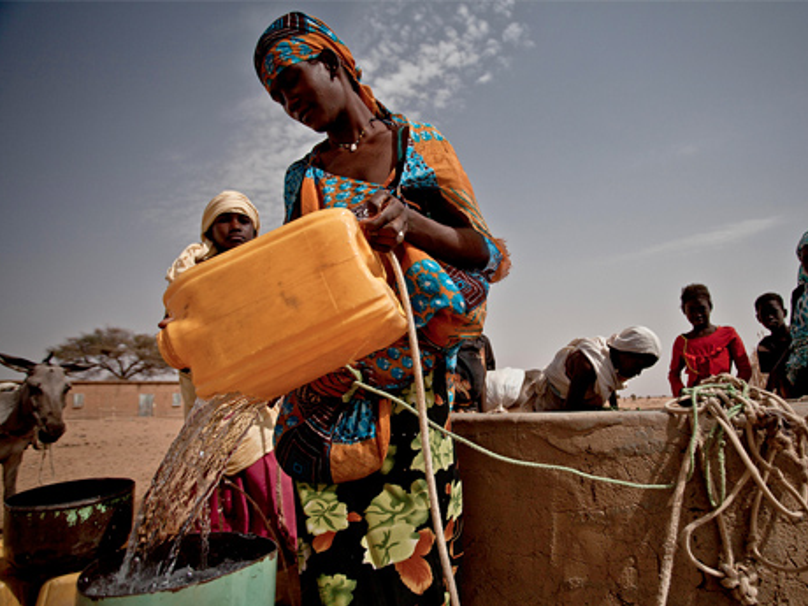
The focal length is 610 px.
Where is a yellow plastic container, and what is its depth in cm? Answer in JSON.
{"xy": [281, 310], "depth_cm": 94.3}
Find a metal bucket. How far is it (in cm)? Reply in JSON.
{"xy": [65, 524], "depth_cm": 164.2}
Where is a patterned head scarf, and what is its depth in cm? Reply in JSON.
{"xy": [304, 48], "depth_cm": 116.4}
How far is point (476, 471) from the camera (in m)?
1.472
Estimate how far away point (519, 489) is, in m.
1.428
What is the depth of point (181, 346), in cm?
95.7
